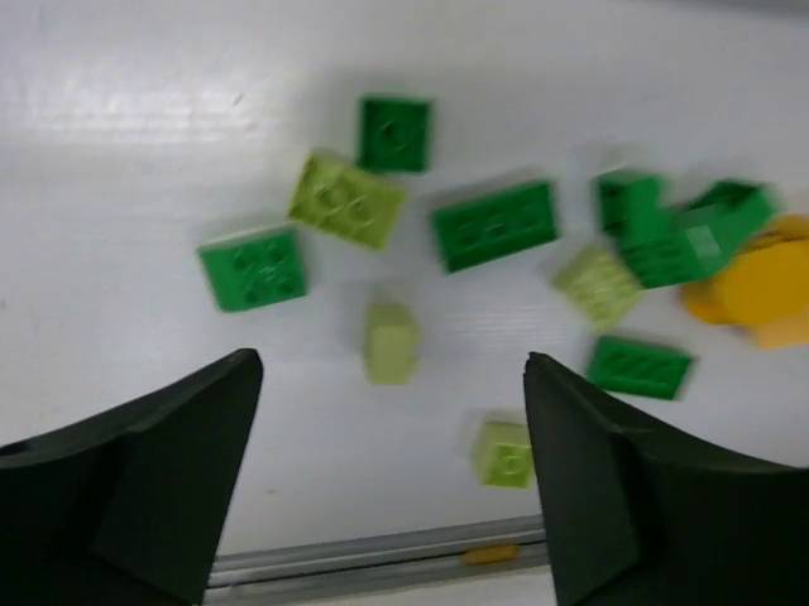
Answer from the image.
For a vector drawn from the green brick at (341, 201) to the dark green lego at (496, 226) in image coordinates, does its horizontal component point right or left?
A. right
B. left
A
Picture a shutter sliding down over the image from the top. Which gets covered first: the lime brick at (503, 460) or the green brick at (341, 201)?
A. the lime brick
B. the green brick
B
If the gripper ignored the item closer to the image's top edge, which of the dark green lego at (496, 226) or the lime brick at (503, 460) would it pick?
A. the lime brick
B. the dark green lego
A
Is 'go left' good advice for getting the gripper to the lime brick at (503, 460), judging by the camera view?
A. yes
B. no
B
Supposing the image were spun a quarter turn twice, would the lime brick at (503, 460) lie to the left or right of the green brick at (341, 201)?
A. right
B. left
B
